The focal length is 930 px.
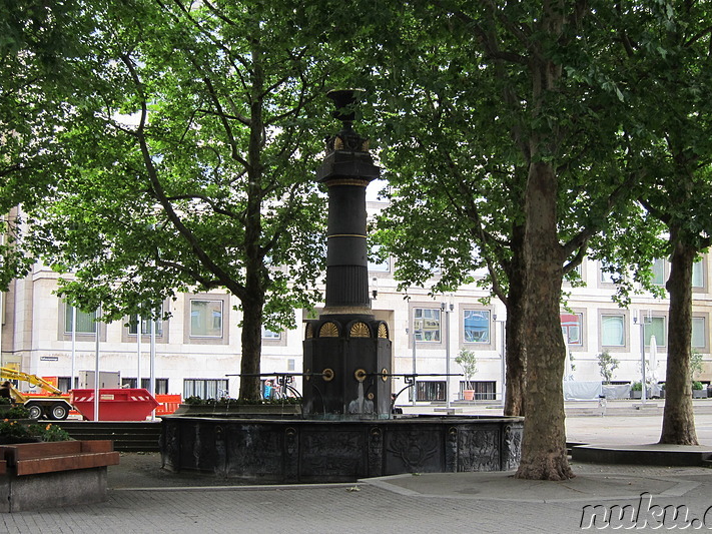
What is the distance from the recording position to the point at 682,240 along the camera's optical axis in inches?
717

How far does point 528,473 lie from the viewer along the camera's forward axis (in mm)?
14776

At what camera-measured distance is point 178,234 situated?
27.5 metres

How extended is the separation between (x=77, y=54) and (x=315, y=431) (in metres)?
7.38

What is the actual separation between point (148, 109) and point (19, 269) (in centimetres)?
650

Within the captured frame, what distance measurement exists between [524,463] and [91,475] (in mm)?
6674

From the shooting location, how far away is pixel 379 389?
17.5m

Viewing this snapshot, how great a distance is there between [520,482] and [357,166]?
275 inches

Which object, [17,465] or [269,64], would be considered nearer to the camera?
[17,465]

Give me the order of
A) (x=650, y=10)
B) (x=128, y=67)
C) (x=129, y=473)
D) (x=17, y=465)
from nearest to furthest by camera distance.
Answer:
(x=17, y=465)
(x=650, y=10)
(x=129, y=473)
(x=128, y=67)

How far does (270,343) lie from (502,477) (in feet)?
142

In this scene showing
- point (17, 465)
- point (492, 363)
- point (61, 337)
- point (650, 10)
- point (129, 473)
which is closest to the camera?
point (17, 465)

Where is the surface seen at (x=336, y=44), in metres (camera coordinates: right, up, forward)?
(-0.38, 4.41, 18.41)

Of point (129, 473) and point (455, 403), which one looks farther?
point (455, 403)

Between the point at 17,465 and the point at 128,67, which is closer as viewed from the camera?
the point at 17,465

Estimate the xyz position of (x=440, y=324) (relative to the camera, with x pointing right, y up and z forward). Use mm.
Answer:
(5701, -3869, 62911)

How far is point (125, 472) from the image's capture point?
62.2ft

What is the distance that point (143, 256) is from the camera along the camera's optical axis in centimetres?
2659

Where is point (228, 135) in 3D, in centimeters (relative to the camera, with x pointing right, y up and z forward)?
(-360, 371, 2628)

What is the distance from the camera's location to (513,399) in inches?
967

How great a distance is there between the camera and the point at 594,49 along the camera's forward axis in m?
14.4

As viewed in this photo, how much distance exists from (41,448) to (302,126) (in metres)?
11.1

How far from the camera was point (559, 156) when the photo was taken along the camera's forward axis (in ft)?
52.3
